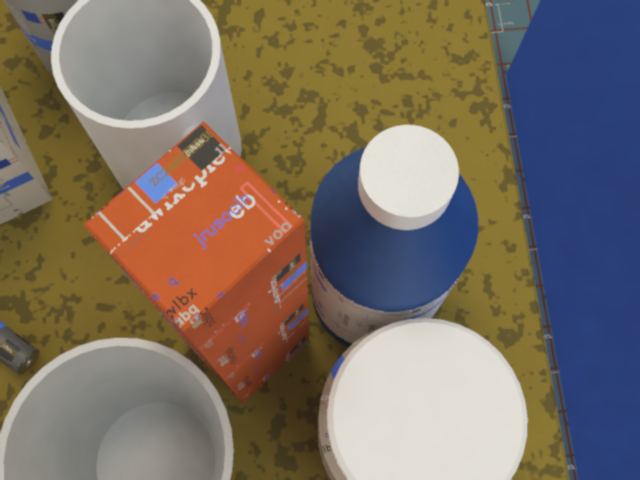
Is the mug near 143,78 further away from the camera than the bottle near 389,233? Yes.
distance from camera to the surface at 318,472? 15.2 inches.
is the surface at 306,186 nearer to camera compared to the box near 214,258 No.
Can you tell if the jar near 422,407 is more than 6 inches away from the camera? Yes.
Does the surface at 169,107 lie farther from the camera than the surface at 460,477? Yes.
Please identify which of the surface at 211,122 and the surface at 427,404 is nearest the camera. It's the surface at 427,404.
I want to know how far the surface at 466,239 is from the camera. About 11.5 inches from the camera.
